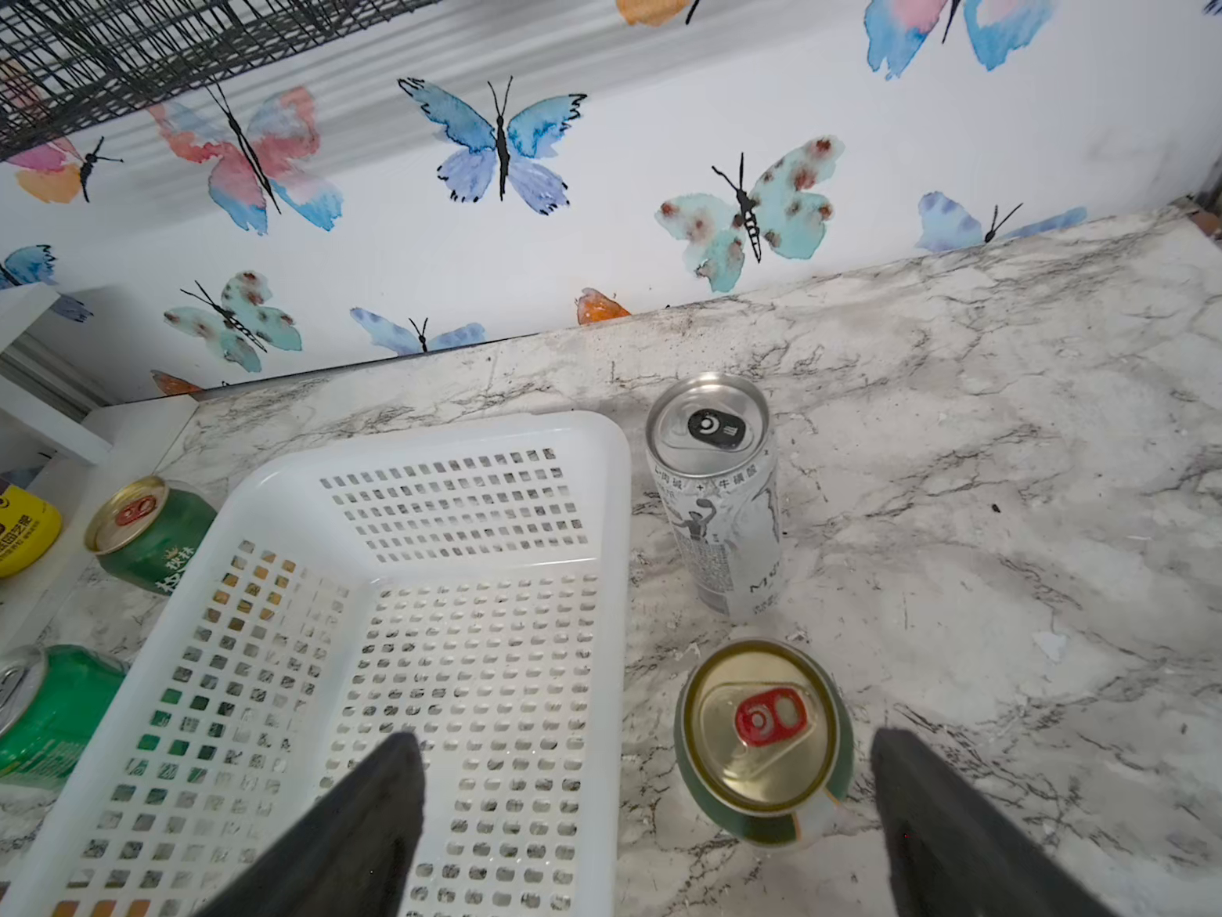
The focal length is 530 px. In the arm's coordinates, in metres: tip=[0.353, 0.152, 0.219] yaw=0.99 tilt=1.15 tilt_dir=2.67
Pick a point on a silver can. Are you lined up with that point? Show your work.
Silver can: pixel (711, 452)
Where the gripper would land if lowered straight down: (739, 862)
Gap right in the image ≈ 0.016 m, ignoring height (the point only appears left of the landing spot because of the viewpoint)
Gap up in the image ≈ 0.120 m
Image right, in the arm's axes = (cos(yaw), sin(yaw)) = (cos(0.99), sin(0.99)) = (0.549, 0.836)
Image up, in the arm's axes = (-sin(yaw), cos(yaw)) = (-0.836, 0.549)
Move = gap right × image right + gap up × image up = 0.016 × (0.549, 0.836) + 0.120 × (-0.836, 0.549) = (-0.092, 0.079) m
New position = tip + move = (0.353, 0.152) + (-0.092, 0.079) = (0.261, 0.231) m
Length of the move = √((-0.092)² + 0.079²) = 0.121 m
Lined up (within 0.02 m)? 0.121 ≥ 0.02, so no
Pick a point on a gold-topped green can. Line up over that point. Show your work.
Gold-topped green can: pixel (764, 738)
Where the gripper would land if lowered straight down: (739, 862)
Gap right in the image ≈ 0.021 m
Gap up in the image ≈ 0.026 m
Image right, in the arm's axes = (cos(yaw), sin(yaw)) = (cos(0.99), sin(0.99)) = (0.549, 0.836)
Image up, in the arm's axes = (-sin(yaw), cos(yaw)) = (-0.836, 0.549)
Move = gap right × image right + gap up × image up = 0.021 × (0.549, 0.836) + 0.026 × (-0.836, 0.549) = (-0.010, 0.032) m
New position = tip + move = (0.353, 0.152) + (-0.010, 0.032) = (0.343, 0.184) m
Length of the move = √((-0.010)² + 0.032²) = 0.034 m
Lined up before moving (within 0.02 m)? 0.034 ≥ 0.02, so no
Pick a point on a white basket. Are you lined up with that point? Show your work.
White basket: pixel (404, 585)
Where the gripper would land if lowered straight down: (739, 862)
Gap right in the image ≈ -0.225 m
Gap up in the image ≈ 0.156 m
Image right, in the arm's axes = (cos(yaw), sin(yaw)) = (cos(0.99), sin(0.99)) = (0.549, 0.836)
Image up, in the arm's axes = (-sin(yaw), cos(yaw)) = (-0.836, 0.549)
Move = gap right × image right + gap up × image up = -0.225 × (0.549, 0.836) + 0.156 × (-0.836, 0.549) = (-0.254, -0.102) m
New position = tip + move = (0.353, 0.152) + (-0.254, -0.102) = (0.099, 0.050) m
Length of the move = √((-0.254)² + (-0.102)²) = 0.274 m
Lined up (within 0.02 m)? 0.274 ≥ 0.02, so no
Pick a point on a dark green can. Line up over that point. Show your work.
Dark green can: pixel (148, 530)
Where the gripper would land if lowered straight down: (739, 862)
Gap right in the image ≈ -0.331 m
Gap up in the image ≈ 0.150 m
Image right, in the arm's axes = (cos(yaw), sin(yaw)) = (cos(0.99), sin(0.99)) = (0.549, 0.836)
Image up, in the arm's axes = (-sin(yaw), cos(yaw)) = (-0.836, 0.549)
Move = gap right × image right + gap up × image up = -0.331 × (0.549, 0.836) + 0.150 × (-0.836, 0.549) = (-0.307, -0.194) m
New position = tip + move = (0.353, 0.152) + (-0.307, -0.194) = (0.046, -0.042) m
Length of the move = √((-0.307)² + (-0.194)²) = 0.363 m
Lined up before moving (within 0.02 m)? 0.363 ≥ 0.02, so no
